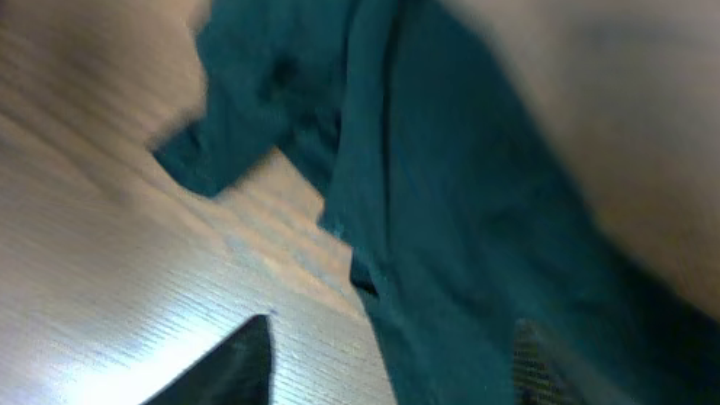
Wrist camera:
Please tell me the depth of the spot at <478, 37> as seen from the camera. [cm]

32.2 cm

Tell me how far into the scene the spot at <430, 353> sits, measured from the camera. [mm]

290 mm

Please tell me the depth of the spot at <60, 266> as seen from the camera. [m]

0.302 m

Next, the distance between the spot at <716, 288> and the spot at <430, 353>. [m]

0.201 m

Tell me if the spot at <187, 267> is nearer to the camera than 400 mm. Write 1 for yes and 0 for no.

1

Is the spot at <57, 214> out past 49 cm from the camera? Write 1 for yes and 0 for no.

0

